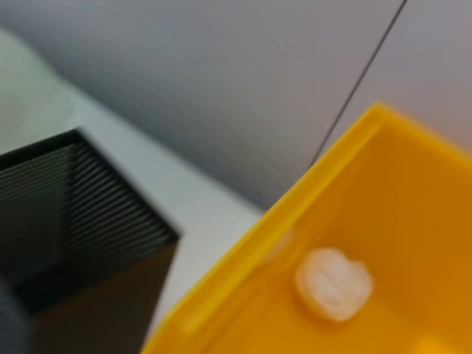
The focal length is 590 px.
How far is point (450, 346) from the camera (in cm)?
35.2
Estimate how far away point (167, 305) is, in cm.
33.4
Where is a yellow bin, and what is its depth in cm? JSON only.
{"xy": [256, 335], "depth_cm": 32.8}
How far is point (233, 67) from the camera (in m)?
0.40
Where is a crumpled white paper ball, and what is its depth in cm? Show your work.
Position in the image: (333, 281)
Edge pixels: (299, 266), (365, 302)
Span in the image = √((365 − 299)² + (302 − 266)²) = 75 px
Real span ≈ 4.2 cm
Depth = focal length × real span / span in the image = 590 × 4.2 / 75 = 33.0 cm
